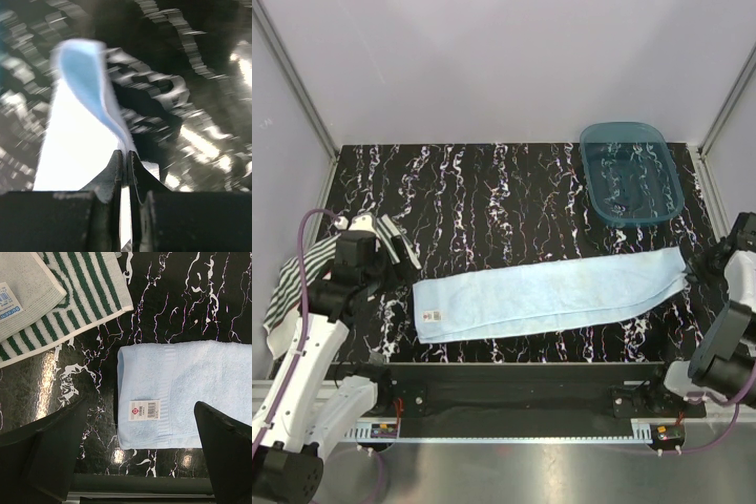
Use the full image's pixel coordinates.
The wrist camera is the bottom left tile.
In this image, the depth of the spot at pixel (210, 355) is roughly 302 millimeters.
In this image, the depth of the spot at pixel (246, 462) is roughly 73 millimeters.
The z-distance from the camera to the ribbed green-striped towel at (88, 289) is 274 millimeters.
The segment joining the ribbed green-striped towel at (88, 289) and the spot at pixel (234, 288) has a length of 230 millimeters.
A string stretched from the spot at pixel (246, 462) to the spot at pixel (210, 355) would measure 252 millimeters.
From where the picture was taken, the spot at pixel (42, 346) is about 275 millimeters away.
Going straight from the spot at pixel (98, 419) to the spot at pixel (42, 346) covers 125 millimeters.
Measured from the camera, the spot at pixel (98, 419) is 301 millimeters away.
